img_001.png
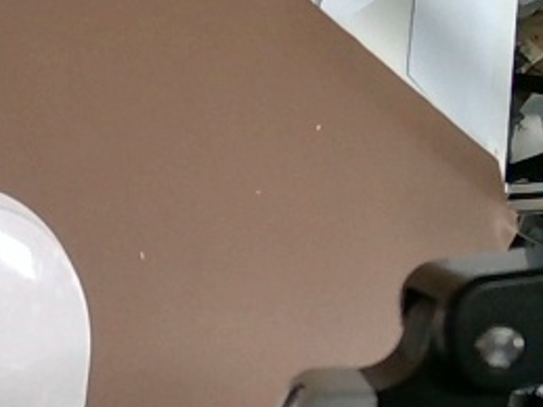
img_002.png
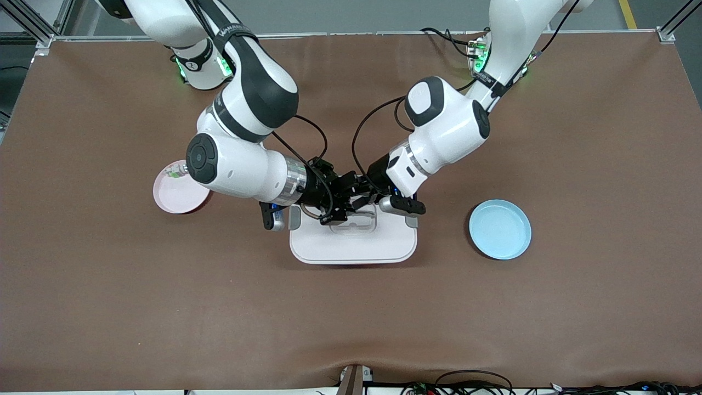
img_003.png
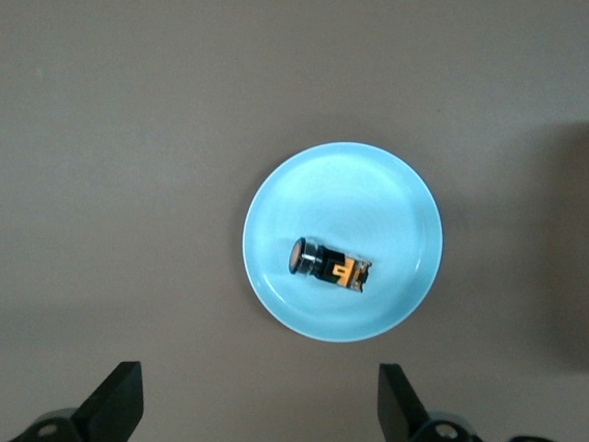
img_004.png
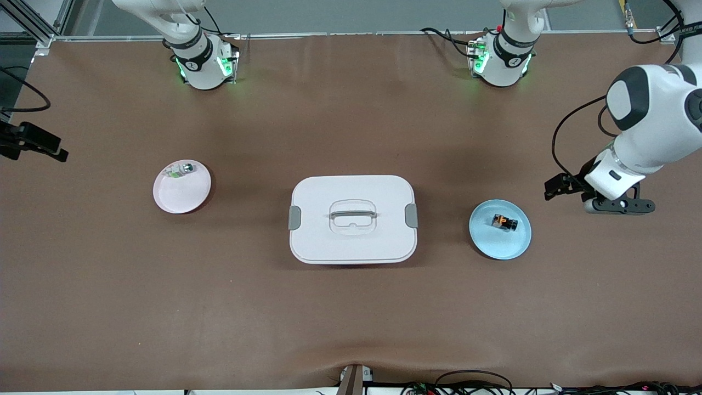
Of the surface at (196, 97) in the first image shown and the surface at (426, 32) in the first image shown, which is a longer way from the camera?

The surface at (426, 32) in the first image shown

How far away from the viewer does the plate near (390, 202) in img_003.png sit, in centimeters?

38.7 centimeters

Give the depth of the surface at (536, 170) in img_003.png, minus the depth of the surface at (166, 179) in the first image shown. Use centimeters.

-21.3 centimeters

